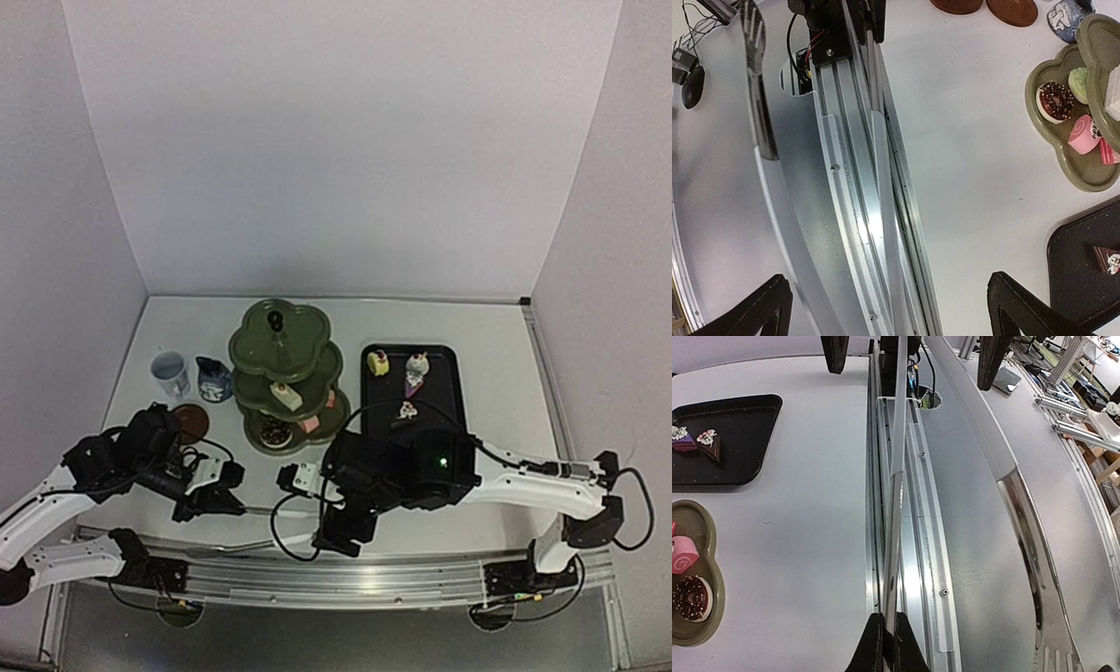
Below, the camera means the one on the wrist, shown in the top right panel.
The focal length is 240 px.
Does aligning the hand with the chocolate doughnut at (1056, 100) involve moving right? Return JSON.
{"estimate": true}
What's the hand-relative offset to the pink swirl roll at (1085, 133), in centimetres? Return JSON. Use signs: + is right and up and forward.
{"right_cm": 30.5, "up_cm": 0.9, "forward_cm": 21.7}
In the wrist cam, what up/down offset separates the end effector's pointing axis from the chocolate doughnut at (1056, 100), in centimetres? Return JSON. Positive means up.
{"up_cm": 4.7}
